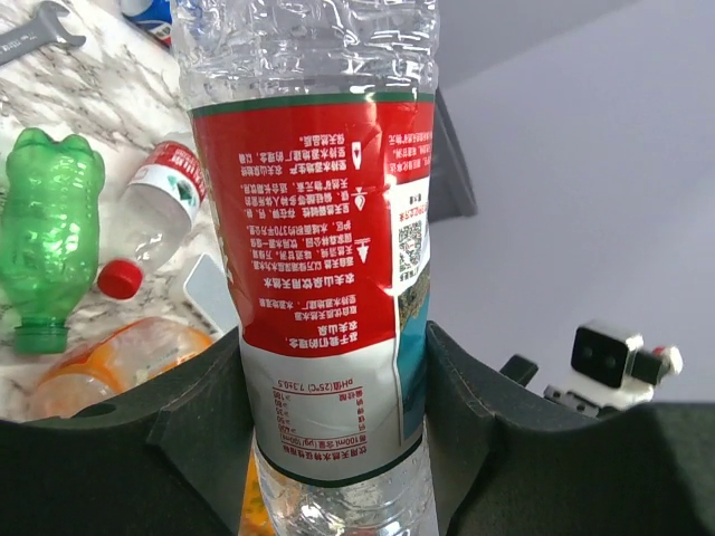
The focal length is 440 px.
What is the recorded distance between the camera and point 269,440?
115 mm

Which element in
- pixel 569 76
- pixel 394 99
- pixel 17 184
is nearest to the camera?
pixel 394 99

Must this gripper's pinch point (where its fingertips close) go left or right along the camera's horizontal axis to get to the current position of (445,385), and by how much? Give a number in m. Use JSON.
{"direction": "right", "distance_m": 0.026}

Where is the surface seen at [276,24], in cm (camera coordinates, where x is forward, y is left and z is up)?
(8.1, 1.6, 4.6)

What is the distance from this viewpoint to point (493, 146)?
827mm

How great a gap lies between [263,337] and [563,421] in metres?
0.065

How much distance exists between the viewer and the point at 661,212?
697 mm

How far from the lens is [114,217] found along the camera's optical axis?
386mm

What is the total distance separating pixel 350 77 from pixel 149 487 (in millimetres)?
77

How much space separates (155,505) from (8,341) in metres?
0.315

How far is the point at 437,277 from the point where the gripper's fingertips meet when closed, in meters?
0.696

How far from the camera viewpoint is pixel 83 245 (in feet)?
1.043

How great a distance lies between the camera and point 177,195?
0.423 m

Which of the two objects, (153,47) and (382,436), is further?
(153,47)

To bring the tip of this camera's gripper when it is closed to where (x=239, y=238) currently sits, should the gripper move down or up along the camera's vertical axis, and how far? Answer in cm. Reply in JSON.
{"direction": "up", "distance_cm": 2.6}

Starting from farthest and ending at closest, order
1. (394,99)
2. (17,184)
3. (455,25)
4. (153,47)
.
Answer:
1. (455,25)
2. (153,47)
3. (17,184)
4. (394,99)

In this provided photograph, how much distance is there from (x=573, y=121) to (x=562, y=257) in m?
0.249

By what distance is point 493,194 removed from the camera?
81.2cm

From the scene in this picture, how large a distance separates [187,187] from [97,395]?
8.97 inches

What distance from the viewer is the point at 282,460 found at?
11.5 cm

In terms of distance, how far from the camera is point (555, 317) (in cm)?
73.8

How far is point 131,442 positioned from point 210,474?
3.7 cm

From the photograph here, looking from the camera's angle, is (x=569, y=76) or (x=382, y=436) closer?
(x=382, y=436)

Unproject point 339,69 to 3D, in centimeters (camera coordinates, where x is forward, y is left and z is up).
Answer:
(8.1, 0.4, 3.8)

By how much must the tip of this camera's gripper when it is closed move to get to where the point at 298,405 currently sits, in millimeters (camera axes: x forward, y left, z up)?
(-44, 8, -13)

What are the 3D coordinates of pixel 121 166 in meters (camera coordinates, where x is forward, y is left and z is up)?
(0.443, 0.245, 0.109)
